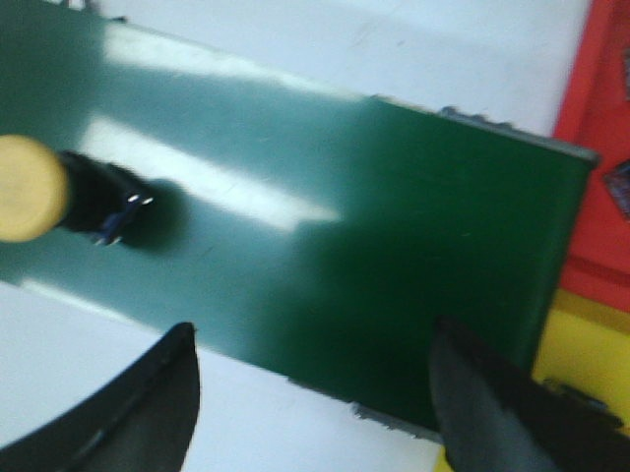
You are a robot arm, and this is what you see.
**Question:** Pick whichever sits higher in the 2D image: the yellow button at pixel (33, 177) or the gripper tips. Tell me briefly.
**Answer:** The yellow button at pixel (33, 177) is higher in the 2D image.

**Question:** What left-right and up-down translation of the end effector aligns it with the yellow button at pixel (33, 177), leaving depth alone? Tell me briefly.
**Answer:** I'd say 9.9 cm left and 2.7 cm up.

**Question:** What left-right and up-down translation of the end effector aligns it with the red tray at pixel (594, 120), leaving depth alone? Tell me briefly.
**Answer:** I'd say 16.5 cm right and 2.6 cm up.

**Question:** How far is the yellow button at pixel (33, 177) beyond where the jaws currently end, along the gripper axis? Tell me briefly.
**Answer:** I'd say 6.4 cm.

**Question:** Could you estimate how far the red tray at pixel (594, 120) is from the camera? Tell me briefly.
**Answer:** 29.4 cm or so.

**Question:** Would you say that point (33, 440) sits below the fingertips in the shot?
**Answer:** Yes.

